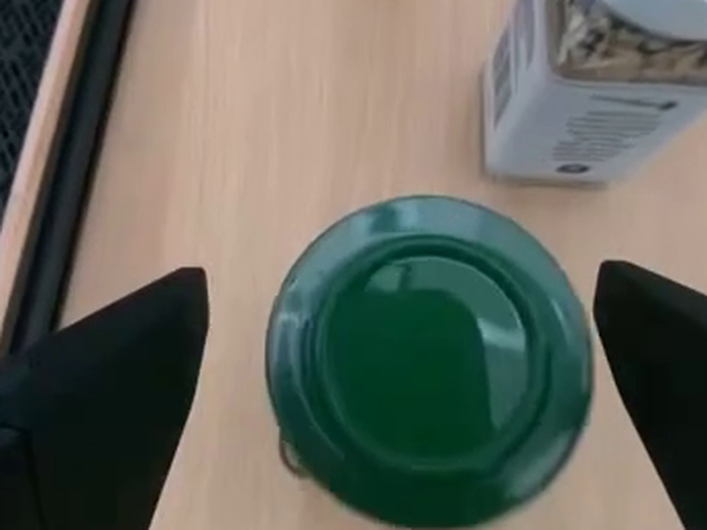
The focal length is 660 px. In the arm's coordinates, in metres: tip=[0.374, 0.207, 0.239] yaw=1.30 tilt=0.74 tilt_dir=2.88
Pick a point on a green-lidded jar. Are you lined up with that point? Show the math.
Green-lidded jar: at (430, 361)
Going straight down, the gripper lands at: (412, 295)
Error right in the picture ≈ 0.001 m
Error up in the picture ≈ -0.013 m
Picture right, in the arm's axes = (cos(yaw), sin(yaw)) = (cos(1.30), sin(1.30)) = (0.267, 0.964)
Picture up, in the arm's axes = (-sin(yaw), cos(yaw)) = (-0.964, 0.267)
Move = error right × picture right + error up × picture up = 0.001 × (0.267, 0.964) + (-0.013) × (-0.964, 0.267) = (0.013, -0.003) m
Target = tip + move = (0.374, 0.207) + (0.013, -0.003) = (0.387, 0.204) m
Distance to move = √(0.013² + (-0.003)²) = 0.013 m
Lined up (within 0.02 m)? 0.013 < 0.02, so yes
